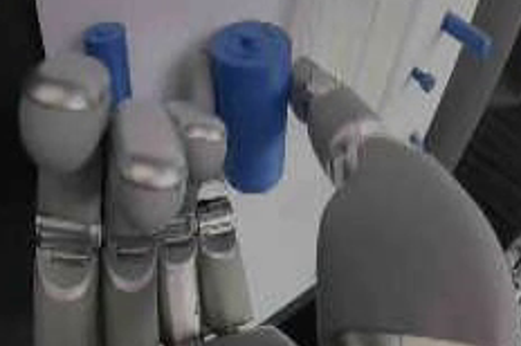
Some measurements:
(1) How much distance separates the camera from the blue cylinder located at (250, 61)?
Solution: That's 4 in.
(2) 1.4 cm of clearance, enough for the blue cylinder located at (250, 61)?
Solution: nope
